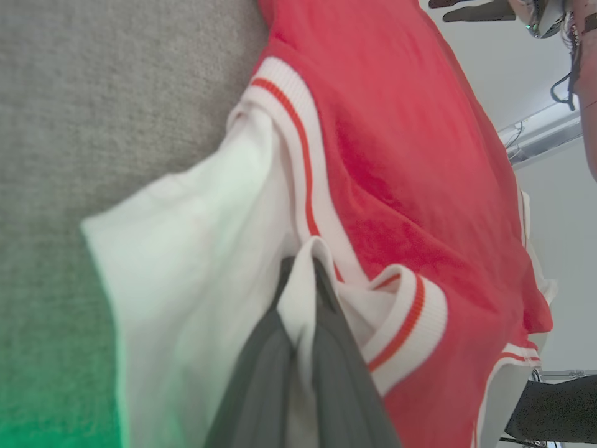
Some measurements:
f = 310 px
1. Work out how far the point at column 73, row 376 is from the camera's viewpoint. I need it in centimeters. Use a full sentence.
The camera sees the point at column 73, row 376 at a depth of 5.2 cm.
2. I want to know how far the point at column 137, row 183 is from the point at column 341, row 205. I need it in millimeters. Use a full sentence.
Between the point at column 137, row 183 and the point at column 341, row 205, the distance is 61 mm.
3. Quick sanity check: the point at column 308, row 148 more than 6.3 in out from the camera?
no
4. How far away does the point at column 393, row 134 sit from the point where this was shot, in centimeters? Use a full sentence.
Looking through the camera, the point at column 393, row 134 is about 12.8 cm away.
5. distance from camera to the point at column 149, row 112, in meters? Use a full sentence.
Measured from the camera, the point at column 149, row 112 is 0.068 m away.
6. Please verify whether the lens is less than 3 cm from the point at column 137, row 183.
no
